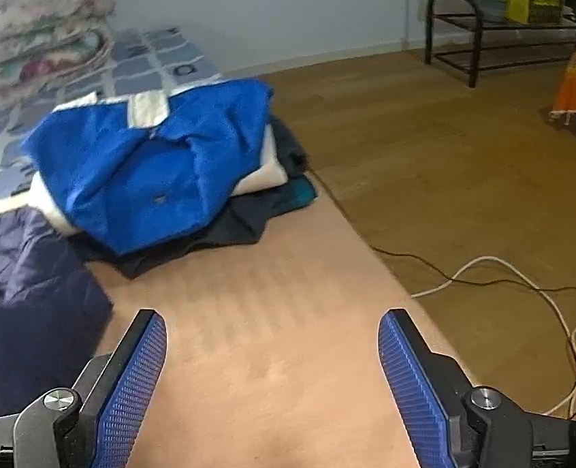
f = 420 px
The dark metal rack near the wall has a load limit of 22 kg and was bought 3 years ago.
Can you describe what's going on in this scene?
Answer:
A gripper with two dark, ridged fingers is pointed at a light tan surface with a pile of cloth on it, topped by a bright blue piece. More fabric, including a dark navy item and some patterned bedding, lies along the left side. To the right is a brown floor with loose cables and a dark metal rack near the wall.
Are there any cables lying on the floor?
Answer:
Yes, a white cable and a dark one run across the floor on the right.
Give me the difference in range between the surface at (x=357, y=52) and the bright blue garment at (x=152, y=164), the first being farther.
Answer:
~1.469 m.
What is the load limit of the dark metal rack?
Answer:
22 kg
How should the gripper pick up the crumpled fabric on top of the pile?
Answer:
Pinch a raised fold near the top and lift slowly, so the layers underneath aren't dragged along.
